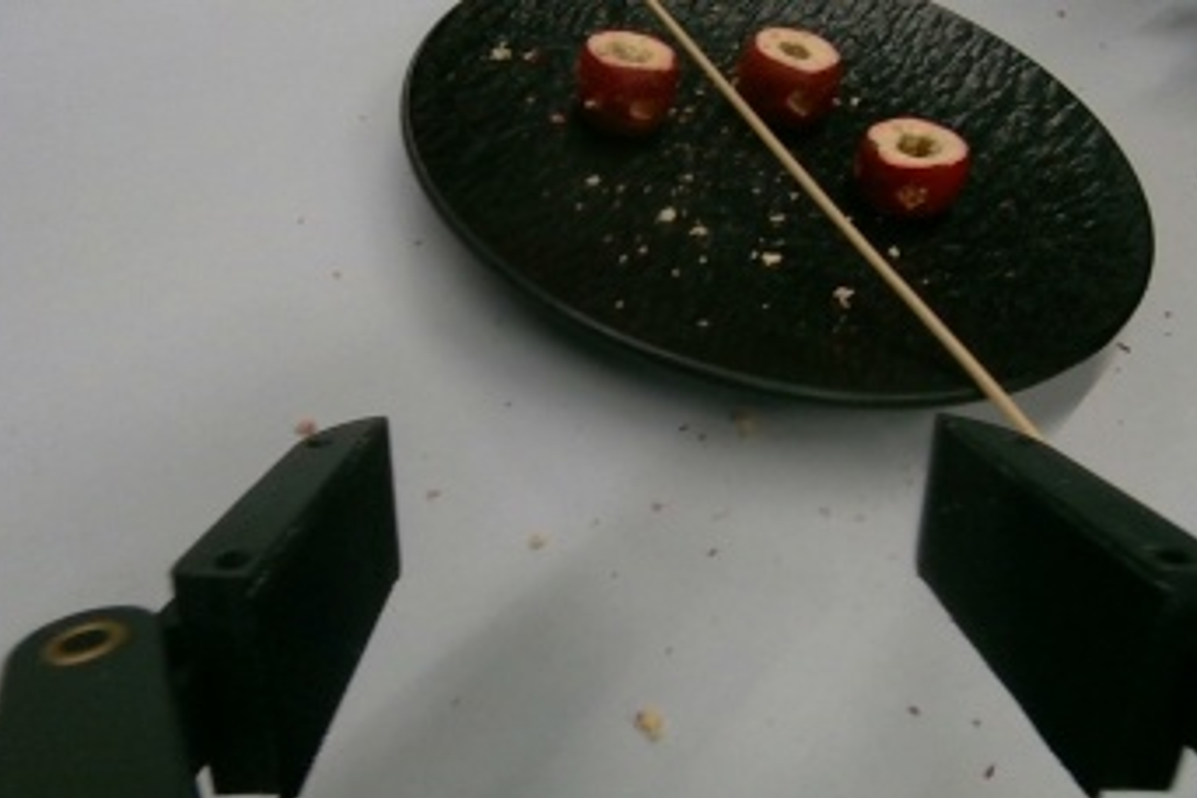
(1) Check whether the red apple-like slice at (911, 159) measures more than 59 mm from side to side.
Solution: No.
